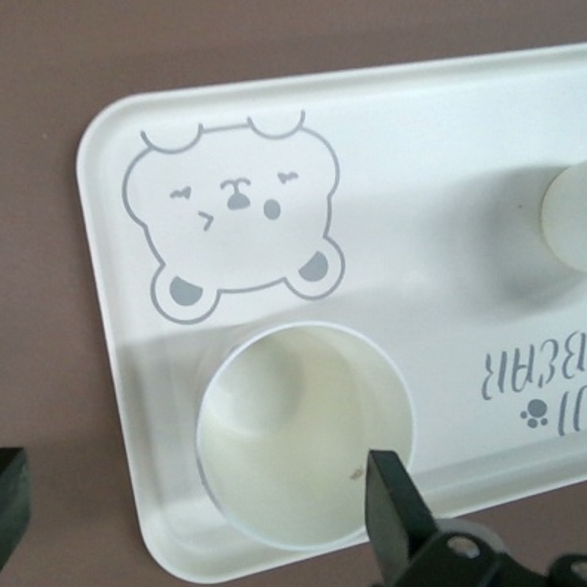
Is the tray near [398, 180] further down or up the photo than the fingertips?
In the photo, the tray near [398, 180] appears further up.
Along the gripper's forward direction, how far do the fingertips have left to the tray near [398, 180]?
12.9 cm from the fingertips.
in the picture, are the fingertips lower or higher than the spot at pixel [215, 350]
In the picture, the fingertips appear lower than the spot at pixel [215, 350].
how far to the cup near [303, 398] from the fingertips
About 11.9 cm straight-line.
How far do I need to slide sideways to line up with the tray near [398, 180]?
Maybe 9.2 cm right.
